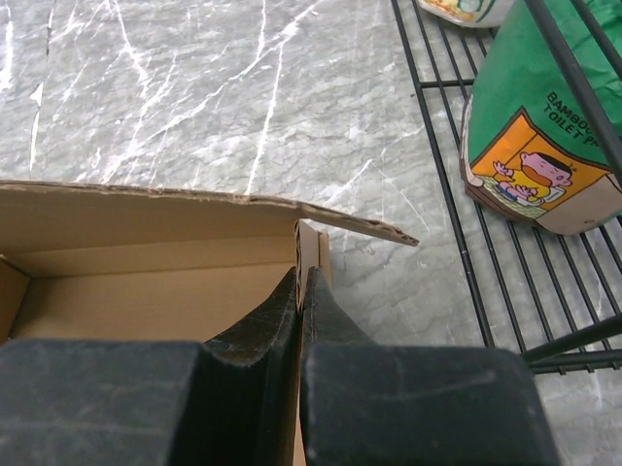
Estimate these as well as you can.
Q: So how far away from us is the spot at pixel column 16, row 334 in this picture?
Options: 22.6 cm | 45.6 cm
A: 22.6 cm
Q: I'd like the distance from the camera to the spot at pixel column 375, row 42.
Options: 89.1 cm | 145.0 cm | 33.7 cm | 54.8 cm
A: 33.7 cm
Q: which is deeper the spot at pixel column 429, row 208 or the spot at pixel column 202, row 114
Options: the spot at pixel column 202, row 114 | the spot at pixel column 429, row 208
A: the spot at pixel column 202, row 114
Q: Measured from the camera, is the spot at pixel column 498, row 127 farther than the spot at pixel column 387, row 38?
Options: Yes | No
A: No
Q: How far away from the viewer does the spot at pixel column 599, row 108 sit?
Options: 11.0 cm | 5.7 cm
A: 11.0 cm
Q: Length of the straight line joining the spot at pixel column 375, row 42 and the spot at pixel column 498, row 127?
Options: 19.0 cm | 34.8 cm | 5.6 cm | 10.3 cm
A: 19.0 cm
